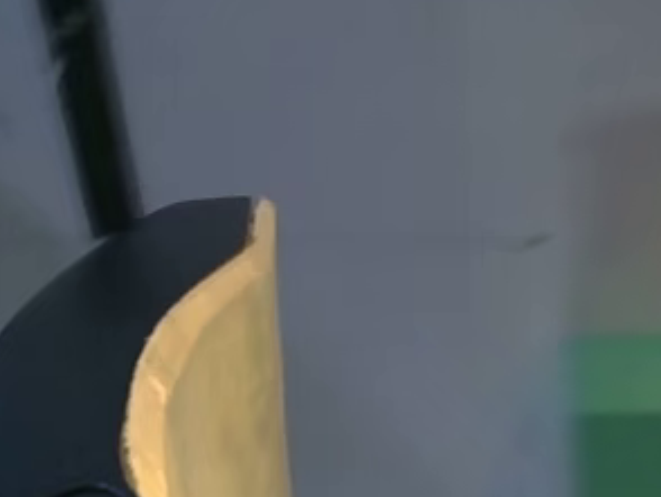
Input: Find the depth of the green cube near [655, 432].
Output: 24.5 cm
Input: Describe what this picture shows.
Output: A close-up view shows a dark curved part with a yellowish edge and a black rod against a plain backdrop, with a blurry two-tone green shape at the right edge.
Input: i need the depth for the spot at [358, 327]
Output: 27.8 cm
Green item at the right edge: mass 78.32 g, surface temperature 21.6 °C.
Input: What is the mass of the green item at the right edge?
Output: 78.32 g
Input: What's the depth of the spot at [331, 468] in this frame?
Output: 30.3 cm
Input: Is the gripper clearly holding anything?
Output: No, nothing can clearly be seen in its grip.
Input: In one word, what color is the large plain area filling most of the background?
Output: Grey
